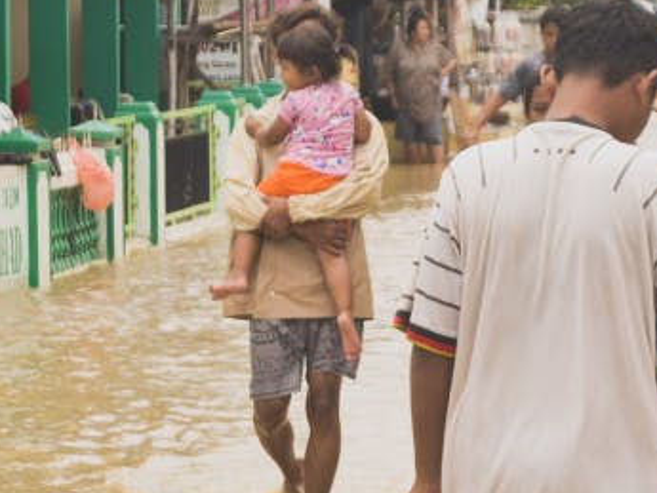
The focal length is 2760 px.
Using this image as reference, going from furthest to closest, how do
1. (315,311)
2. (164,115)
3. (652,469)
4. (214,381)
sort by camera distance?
1. (164,115)
2. (214,381)
3. (315,311)
4. (652,469)

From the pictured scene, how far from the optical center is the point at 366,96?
129ft

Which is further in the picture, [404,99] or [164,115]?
[404,99]

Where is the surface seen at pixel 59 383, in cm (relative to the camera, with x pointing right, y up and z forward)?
(-121, -62, 1259)

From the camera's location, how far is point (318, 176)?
9.11 m

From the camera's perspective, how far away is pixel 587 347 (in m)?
4.94

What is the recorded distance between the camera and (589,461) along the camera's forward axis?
4932 mm

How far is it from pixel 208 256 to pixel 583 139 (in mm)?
14264

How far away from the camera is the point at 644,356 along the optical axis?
4.97 m

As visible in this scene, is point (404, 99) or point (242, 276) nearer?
point (242, 276)

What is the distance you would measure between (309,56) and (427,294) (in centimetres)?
402

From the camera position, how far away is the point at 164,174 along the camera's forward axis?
20.7m

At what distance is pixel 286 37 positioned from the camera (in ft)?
29.9

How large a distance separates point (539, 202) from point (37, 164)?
1195 centimetres

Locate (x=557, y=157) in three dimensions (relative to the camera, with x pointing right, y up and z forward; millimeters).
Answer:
(412, 162, 4963)

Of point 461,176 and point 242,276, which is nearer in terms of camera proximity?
point 461,176

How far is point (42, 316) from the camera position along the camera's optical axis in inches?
600

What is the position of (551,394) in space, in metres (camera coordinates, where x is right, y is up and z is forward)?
(0.40, -0.27, 4.96)

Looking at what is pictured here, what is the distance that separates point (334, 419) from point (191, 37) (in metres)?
20.2

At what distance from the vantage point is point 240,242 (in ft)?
29.7

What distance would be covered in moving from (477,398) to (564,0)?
61.4 m

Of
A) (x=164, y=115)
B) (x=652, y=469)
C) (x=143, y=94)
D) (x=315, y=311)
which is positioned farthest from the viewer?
(x=143, y=94)

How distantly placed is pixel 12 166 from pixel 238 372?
12.7 ft
